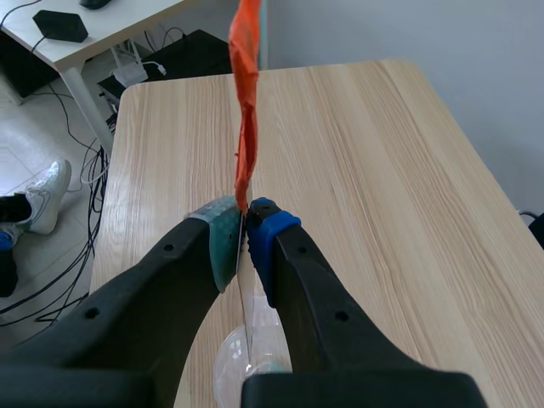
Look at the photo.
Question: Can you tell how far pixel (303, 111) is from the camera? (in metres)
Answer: 0.612

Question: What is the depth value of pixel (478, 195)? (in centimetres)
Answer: 49.9

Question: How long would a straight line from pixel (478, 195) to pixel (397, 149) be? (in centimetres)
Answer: 14.1

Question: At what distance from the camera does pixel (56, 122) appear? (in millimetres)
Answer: 1696

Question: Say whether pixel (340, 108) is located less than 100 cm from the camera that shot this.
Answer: yes

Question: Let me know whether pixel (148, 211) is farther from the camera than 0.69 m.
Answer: no

